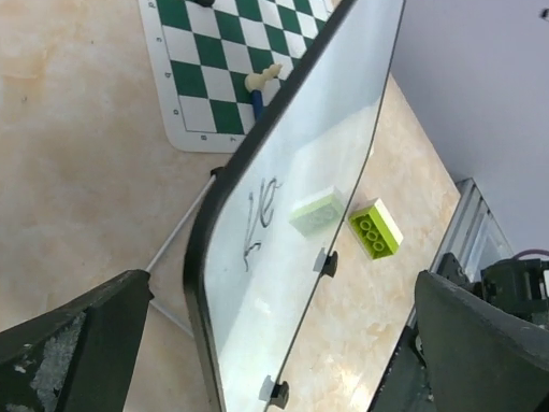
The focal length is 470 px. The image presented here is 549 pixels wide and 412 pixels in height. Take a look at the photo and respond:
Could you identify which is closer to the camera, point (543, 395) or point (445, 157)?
point (543, 395)

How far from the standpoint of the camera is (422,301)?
0.14 m

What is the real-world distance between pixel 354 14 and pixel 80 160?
23.9 centimetres

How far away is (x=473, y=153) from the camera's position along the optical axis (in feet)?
2.77

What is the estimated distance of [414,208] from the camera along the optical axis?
69.6 cm

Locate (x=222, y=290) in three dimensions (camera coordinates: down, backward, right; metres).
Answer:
(0.030, -0.165, -0.018)

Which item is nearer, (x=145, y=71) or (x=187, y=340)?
(x=187, y=340)

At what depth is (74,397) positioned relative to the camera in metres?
0.10

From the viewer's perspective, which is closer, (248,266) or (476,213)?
(248,266)

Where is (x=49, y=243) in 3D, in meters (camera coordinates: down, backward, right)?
(0.027, -0.330, -0.160)

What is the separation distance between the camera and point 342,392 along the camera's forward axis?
482mm

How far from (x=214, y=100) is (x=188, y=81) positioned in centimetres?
3.3

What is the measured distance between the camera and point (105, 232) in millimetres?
361

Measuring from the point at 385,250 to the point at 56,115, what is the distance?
39.6 centimetres

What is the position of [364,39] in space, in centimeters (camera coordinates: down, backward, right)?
(-10.0, -28.3, 5.4)

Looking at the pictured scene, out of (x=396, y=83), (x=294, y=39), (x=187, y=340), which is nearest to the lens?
(x=187, y=340)

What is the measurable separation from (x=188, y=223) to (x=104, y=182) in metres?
0.08

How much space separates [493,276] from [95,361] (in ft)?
1.83

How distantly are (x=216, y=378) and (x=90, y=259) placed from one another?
19.3 centimetres

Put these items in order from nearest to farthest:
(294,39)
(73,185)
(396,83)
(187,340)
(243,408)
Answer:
1. (243,408)
2. (73,185)
3. (187,340)
4. (294,39)
5. (396,83)

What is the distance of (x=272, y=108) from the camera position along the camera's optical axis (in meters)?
0.17

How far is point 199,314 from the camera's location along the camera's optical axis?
0.15 m

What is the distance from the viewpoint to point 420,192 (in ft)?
2.38
